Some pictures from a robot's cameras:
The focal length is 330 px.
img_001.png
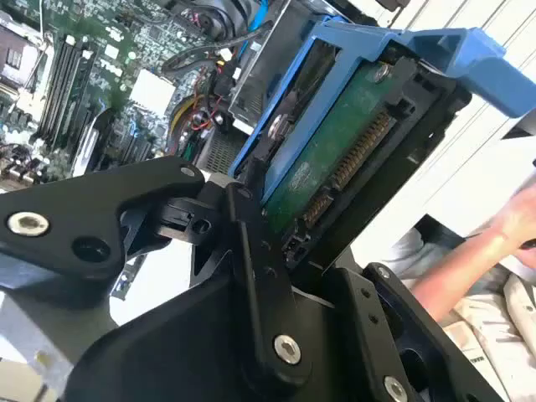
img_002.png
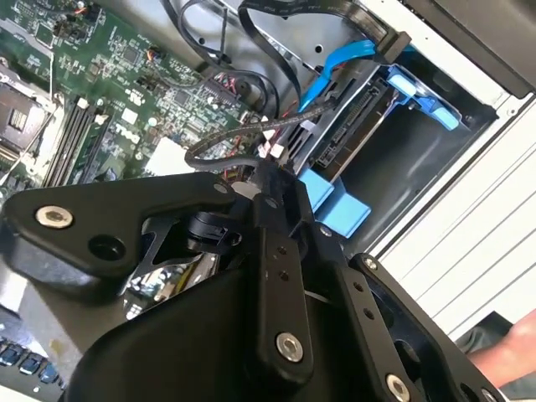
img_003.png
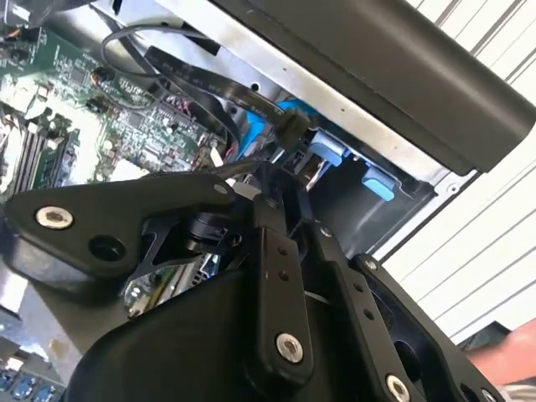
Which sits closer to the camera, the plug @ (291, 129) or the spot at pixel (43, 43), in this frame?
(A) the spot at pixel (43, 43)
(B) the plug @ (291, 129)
B
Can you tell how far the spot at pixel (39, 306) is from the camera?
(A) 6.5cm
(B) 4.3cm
A
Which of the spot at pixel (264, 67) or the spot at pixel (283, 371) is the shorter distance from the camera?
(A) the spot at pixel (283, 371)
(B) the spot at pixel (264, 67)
A
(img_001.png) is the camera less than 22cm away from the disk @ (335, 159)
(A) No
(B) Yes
B
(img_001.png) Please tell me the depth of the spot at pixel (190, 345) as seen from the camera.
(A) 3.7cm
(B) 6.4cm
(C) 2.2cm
B
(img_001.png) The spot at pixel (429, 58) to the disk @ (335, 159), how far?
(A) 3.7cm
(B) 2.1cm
A
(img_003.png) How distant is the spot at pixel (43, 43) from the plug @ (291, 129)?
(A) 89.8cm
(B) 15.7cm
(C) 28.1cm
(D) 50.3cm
C
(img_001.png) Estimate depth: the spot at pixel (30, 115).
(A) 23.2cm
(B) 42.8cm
B
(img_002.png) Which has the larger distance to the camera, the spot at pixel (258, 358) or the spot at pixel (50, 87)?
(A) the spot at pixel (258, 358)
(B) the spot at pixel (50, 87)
B
